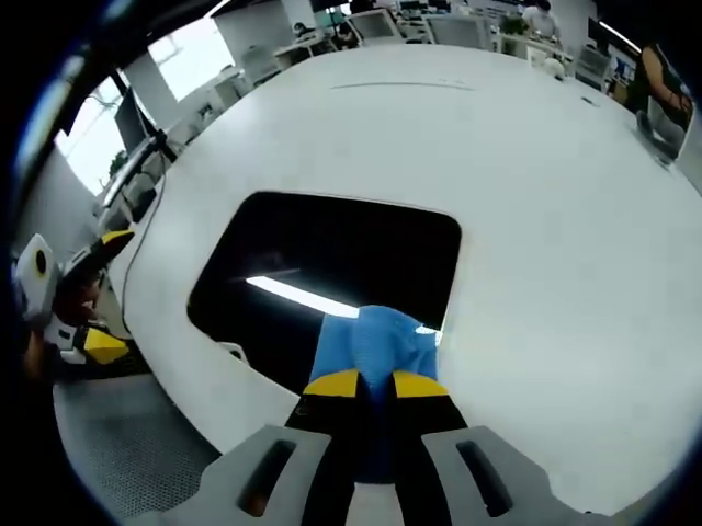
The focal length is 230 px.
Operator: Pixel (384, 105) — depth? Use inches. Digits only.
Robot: 11.2
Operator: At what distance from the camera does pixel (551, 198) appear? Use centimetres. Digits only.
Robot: 16.0
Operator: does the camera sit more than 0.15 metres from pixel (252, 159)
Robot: yes
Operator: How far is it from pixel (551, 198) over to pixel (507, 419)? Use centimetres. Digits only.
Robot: 19.3
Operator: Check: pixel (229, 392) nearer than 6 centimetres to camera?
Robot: no
